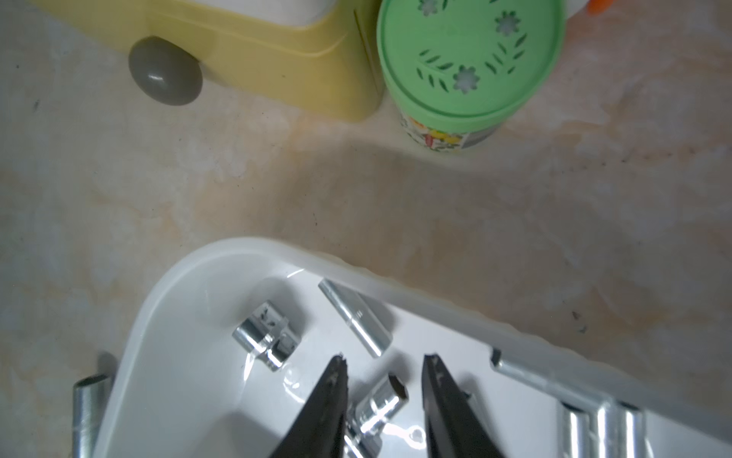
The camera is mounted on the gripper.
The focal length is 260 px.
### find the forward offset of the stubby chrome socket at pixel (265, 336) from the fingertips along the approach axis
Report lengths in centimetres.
Approximately 3.6 cm

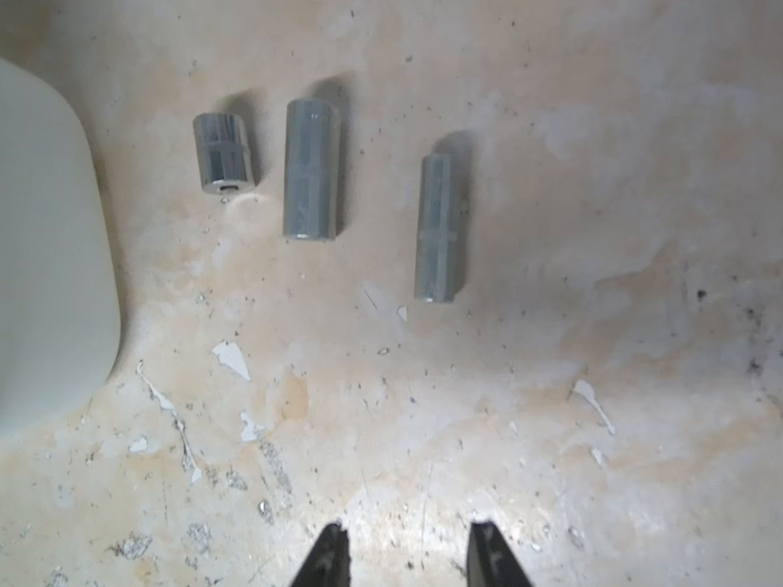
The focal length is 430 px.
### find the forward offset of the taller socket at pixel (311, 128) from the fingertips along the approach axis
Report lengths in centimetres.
Approximately 9.9 cm

